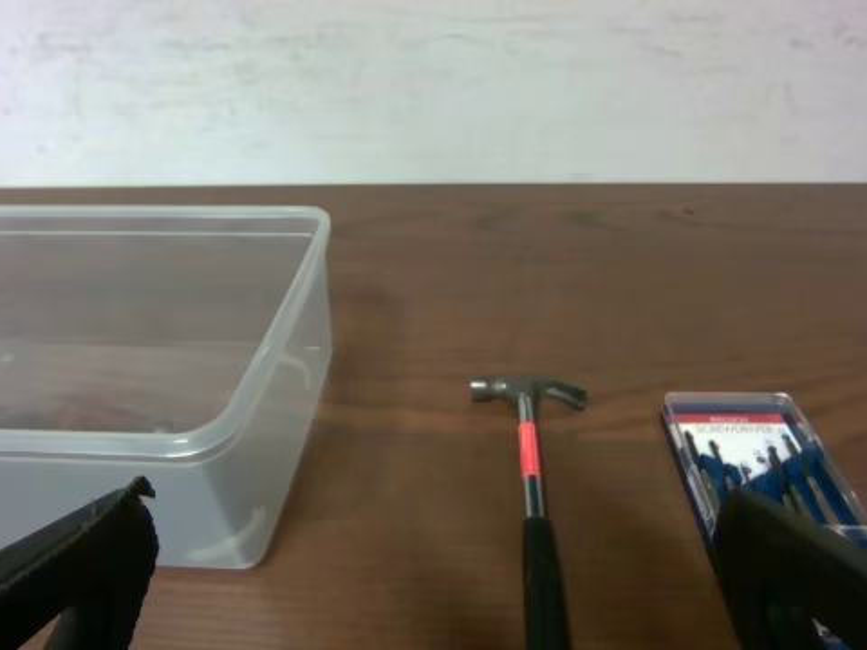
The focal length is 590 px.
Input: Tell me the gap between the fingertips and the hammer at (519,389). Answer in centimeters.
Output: 26.0 cm.
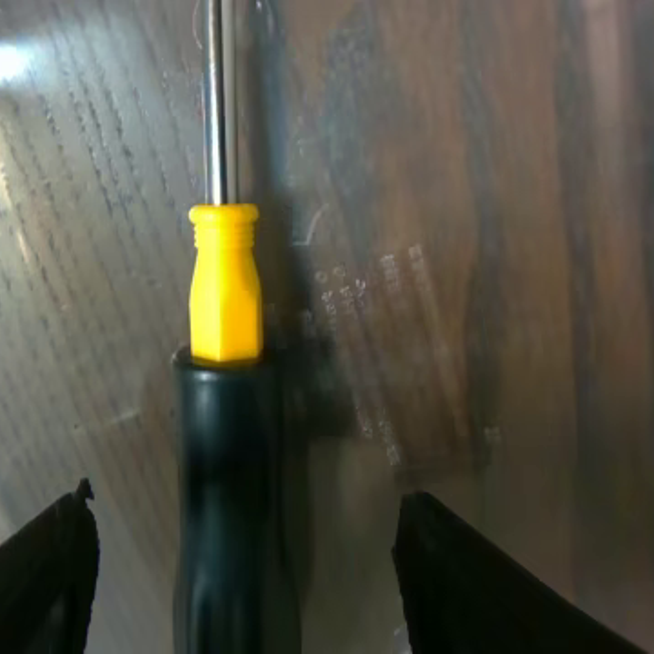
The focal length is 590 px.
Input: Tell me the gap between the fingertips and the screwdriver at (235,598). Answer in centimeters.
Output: 1.0 cm.
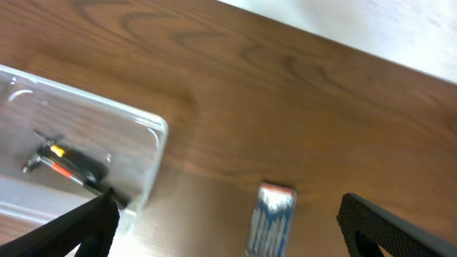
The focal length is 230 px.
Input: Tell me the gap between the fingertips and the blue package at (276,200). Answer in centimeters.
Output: 37.8 cm.
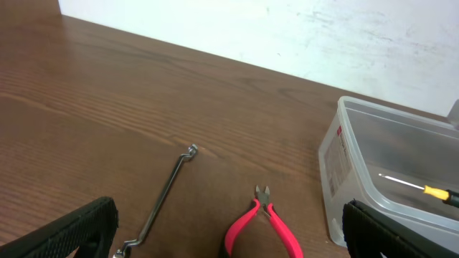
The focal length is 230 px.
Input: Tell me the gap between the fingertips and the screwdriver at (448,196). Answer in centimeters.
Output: 32.9 cm.
